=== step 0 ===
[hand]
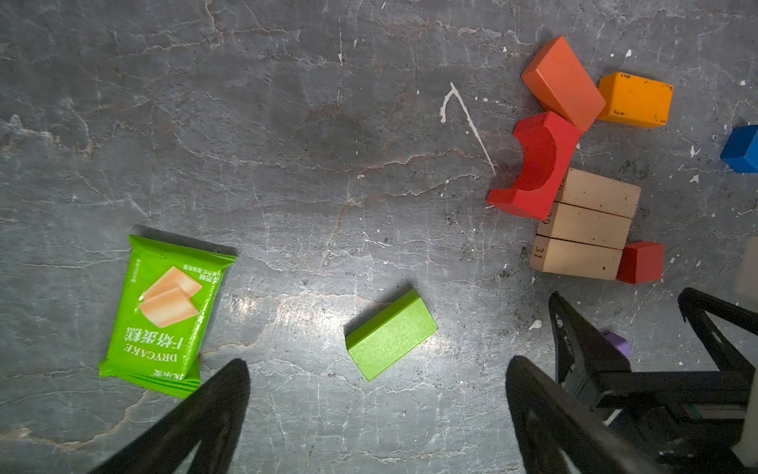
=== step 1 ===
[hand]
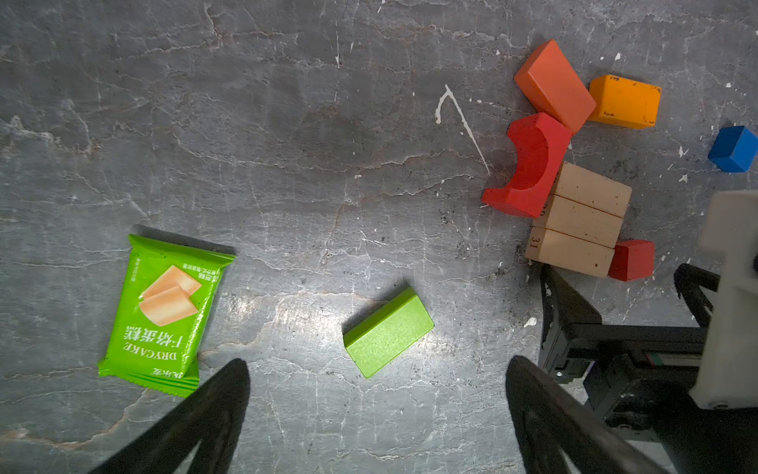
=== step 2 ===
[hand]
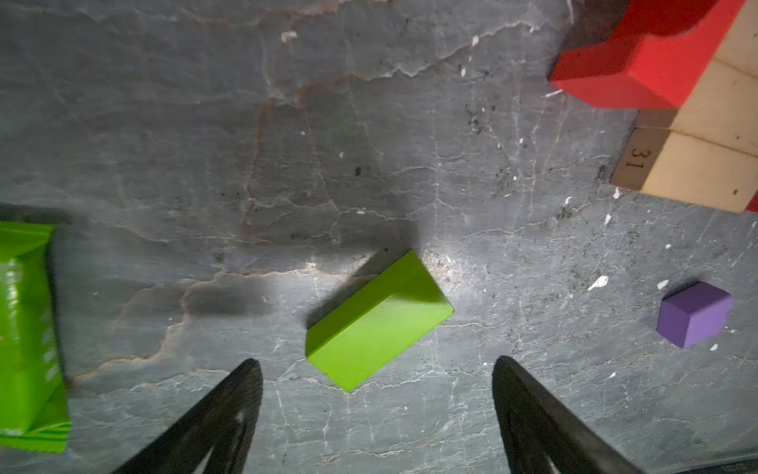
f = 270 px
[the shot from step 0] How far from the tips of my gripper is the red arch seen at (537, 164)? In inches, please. 6.8
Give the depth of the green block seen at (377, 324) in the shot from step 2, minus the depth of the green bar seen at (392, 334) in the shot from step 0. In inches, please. -2.8
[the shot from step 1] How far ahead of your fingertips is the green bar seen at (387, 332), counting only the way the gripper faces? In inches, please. 2.8
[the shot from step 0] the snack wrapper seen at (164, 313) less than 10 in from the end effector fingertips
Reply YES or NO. YES.
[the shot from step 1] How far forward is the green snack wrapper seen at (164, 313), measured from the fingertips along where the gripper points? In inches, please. 2.1
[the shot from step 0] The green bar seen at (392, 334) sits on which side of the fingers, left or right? right
